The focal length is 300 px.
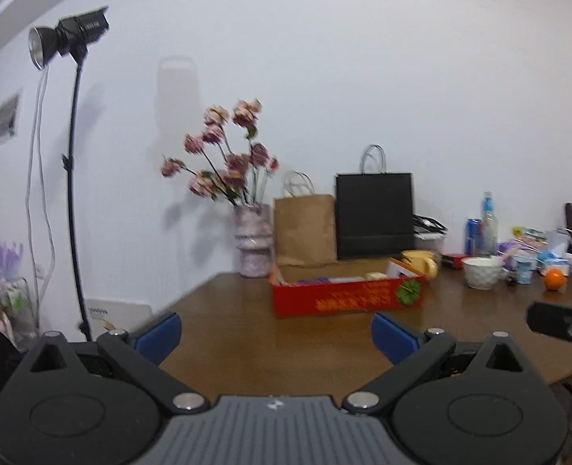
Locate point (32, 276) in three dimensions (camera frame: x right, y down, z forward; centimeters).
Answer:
(-148.5, 24.5, 126.8)

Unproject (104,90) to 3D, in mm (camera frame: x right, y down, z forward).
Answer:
(-865, -694, 1123)

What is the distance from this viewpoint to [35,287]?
126.9cm

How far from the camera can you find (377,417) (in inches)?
2.16

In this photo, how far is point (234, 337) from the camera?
49.9 centimetres

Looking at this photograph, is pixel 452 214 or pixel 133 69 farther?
pixel 133 69

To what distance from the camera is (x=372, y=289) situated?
58.1cm

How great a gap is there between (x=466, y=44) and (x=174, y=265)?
5.108ft

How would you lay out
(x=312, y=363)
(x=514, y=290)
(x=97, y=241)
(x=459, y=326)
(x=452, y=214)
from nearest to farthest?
(x=312, y=363) → (x=459, y=326) → (x=514, y=290) → (x=452, y=214) → (x=97, y=241)

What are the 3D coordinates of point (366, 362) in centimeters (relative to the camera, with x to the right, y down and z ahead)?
(11.6, 18.4, 38.6)

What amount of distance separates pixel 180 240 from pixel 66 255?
2.316 feet

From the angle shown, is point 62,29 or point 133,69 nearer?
point 62,29

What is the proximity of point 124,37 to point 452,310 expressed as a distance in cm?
170.5

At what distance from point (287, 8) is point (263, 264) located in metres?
1.05

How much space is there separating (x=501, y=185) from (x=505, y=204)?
0.244 ft

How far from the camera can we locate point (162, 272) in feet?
3.77

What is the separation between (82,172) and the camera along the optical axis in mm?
1167

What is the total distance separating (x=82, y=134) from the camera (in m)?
1.16

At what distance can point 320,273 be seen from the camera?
2.640 ft

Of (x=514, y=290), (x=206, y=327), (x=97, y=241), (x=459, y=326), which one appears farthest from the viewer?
(x=97, y=241)

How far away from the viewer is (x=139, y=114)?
1.11m

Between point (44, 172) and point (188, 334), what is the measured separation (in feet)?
4.68

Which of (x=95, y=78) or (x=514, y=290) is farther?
(x=95, y=78)
